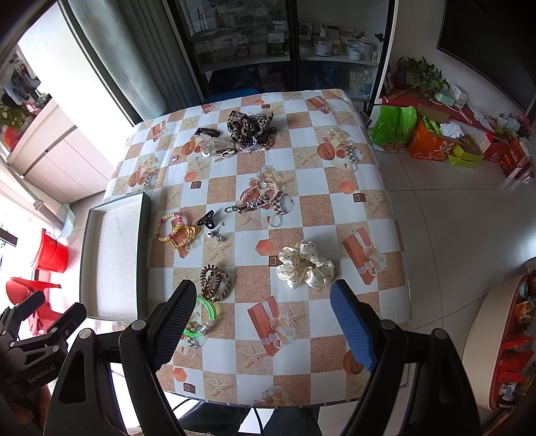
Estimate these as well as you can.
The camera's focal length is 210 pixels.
Suppose the tray at (114,247) gets bumped leftward in the photo. Does that move it toward the centre?
Options: no | yes
no
A person stands in front of the camera, facing it. Which of their hands, left or right, is farther from the tray at (114,247)?
Options: left | right
left
